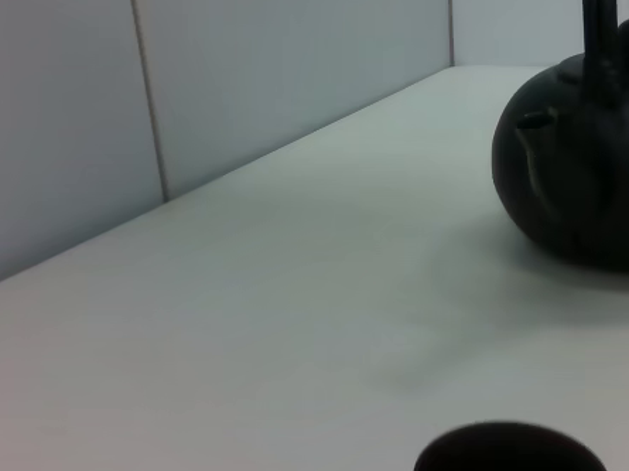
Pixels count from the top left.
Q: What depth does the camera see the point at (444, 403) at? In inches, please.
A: 12.6 inches
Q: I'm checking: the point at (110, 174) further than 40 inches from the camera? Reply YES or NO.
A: NO
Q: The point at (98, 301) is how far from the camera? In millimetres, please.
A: 429 millimetres
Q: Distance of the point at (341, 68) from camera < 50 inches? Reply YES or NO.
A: YES
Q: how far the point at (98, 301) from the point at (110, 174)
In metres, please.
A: 0.116 metres
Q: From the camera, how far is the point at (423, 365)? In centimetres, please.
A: 34.4 centimetres
